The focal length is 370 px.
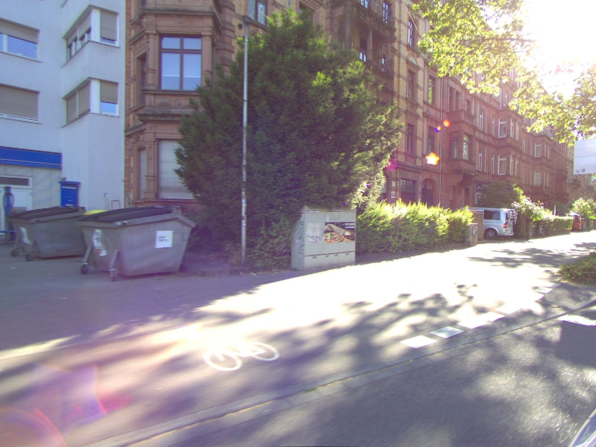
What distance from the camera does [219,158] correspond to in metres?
8.51

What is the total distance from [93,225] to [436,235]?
11894 mm

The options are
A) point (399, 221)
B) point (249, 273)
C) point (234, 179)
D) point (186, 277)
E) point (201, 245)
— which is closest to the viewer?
point (186, 277)

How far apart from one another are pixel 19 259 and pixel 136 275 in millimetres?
5073

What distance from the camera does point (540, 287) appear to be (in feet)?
24.9

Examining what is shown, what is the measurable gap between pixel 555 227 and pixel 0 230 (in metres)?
36.5

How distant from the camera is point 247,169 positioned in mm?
8814

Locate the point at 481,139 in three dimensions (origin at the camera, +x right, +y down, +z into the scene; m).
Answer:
(17.34, -7.59, 33.96)

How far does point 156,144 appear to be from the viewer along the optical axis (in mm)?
13431

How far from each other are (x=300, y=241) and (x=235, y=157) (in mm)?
2484

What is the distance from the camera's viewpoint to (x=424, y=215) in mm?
13596

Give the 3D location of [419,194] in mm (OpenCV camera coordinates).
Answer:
(8623, -1991, 25679)

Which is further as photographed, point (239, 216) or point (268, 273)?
point (239, 216)

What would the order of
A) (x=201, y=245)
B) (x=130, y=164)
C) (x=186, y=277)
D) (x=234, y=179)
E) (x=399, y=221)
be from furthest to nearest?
(x=130, y=164) → (x=399, y=221) → (x=201, y=245) → (x=234, y=179) → (x=186, y=277)

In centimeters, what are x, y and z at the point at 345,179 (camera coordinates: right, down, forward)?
(124, -109, 953)

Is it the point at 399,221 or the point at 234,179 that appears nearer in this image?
the point at 234,179

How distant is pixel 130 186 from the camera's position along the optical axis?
637 inches

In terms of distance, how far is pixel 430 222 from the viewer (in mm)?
14045

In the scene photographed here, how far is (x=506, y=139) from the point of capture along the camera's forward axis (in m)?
36.8

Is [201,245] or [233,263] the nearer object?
[233,263]

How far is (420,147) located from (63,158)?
21.3 m

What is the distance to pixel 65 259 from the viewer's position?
1055 cm

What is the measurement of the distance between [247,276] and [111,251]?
9.07 ft
